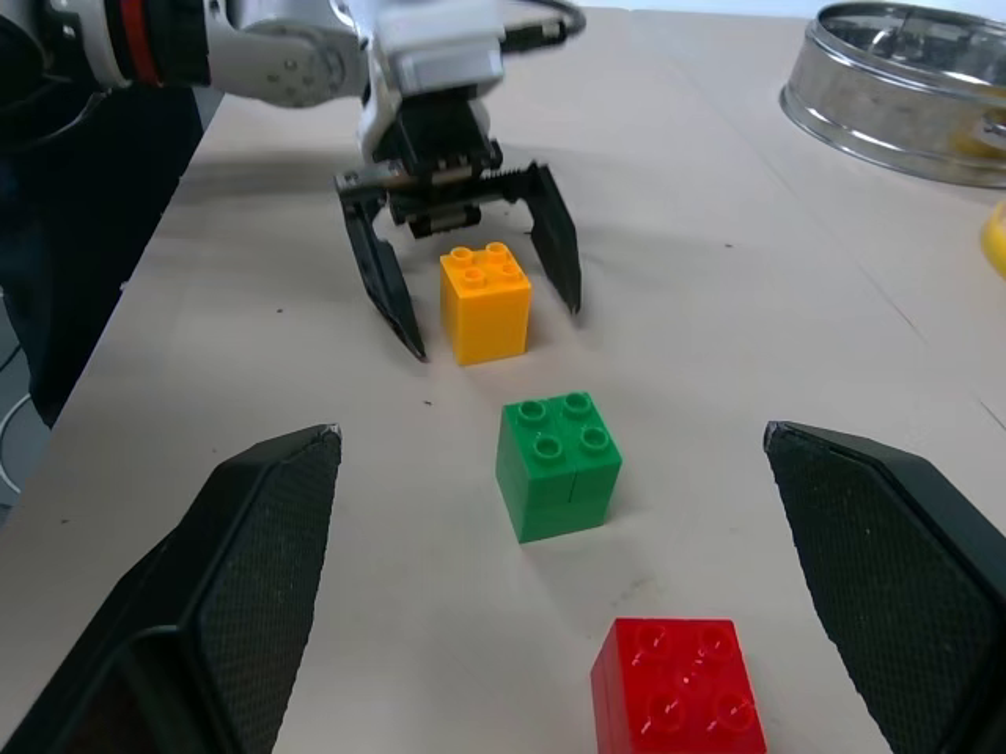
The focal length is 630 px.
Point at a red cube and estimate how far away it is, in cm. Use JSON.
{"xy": [676, 688], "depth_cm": 13.9}
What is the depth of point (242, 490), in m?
0.071
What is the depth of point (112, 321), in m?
0.266
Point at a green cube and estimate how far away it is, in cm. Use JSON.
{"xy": [557, 464], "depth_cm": 18.3}
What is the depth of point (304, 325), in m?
0.268
